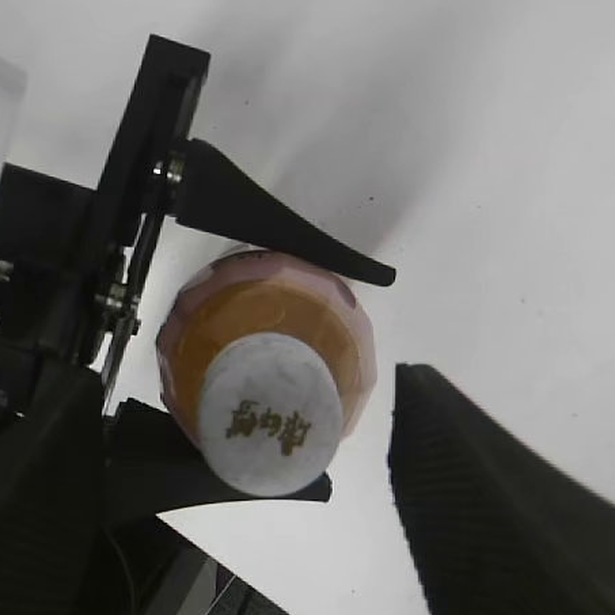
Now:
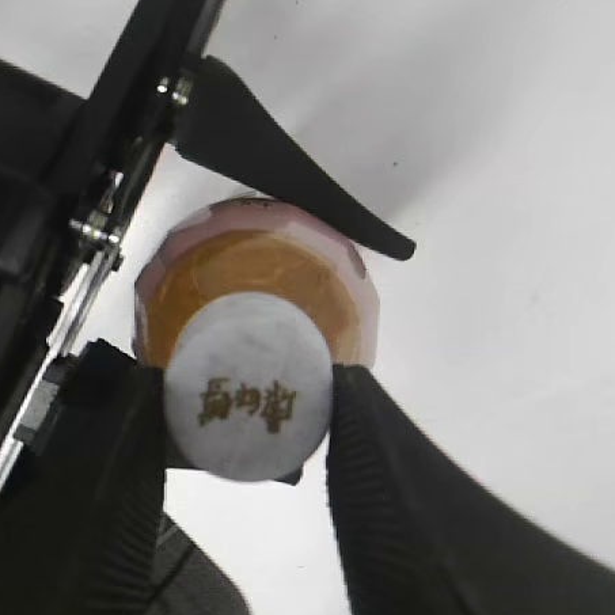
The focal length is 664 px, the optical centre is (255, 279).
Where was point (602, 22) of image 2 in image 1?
[539, 44]
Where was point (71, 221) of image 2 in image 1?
[95, 296]
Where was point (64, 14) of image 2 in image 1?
[53, 107]
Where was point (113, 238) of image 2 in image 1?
[132, 305]
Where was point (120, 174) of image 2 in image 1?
[130, 248]
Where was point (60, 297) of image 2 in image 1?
[91, 365]
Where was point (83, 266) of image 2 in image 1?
[107, 334]
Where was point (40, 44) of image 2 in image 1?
[34, 137]
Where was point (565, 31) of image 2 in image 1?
[507, 58]
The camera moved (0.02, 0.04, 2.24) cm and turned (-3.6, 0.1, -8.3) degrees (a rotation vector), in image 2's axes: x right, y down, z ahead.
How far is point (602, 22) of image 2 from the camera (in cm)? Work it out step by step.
Match in image 1: (539, 44)
Lens distortion: small
With the camera's turn undone = (539, 44) rotated by (3.6, -0.1, 8.3) degrees = (579, 41)
Shift in x = 579 - 602 = -23 px
Pixels from centre = 579 - 255 = 324 px
Depth = (focal length · move right - pixels from centre · move ahead) / shift = (664 · 0.02 - 324 · 2.24) / (-23) = (13.28 - 725.76) / (-23) = -712.48 / (-23) = 31.0 cm
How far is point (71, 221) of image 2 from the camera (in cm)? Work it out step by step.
Match in image 1: (95, 296)
Lens distortion: small
With the camera's turn undone = (95, 296) rotated by (3.6, -0.1, 8.3) degrees = (96, 231)
Shift in x = 96 - 71 = 25 px
Pixels from centre = 96 - 255 = -159 px
Depth = (focal length · move right - pixels from centre · move ahead) / shift = (664 · 0.02 - (-159) · 2.24) / 25 = (13.28 - (-356.16)) / 25 = 369.44 / 25 = 14.8 cm
